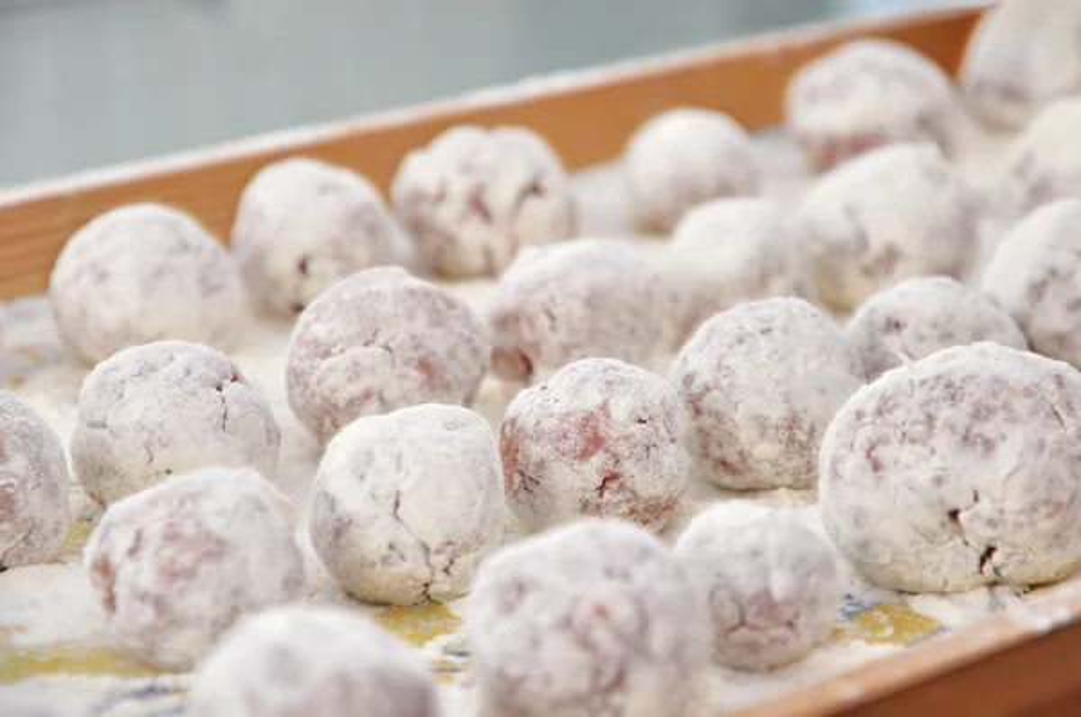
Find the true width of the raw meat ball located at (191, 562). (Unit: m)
Just about 0.038 m.
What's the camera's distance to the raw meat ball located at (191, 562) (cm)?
It's 42.0 cm away.
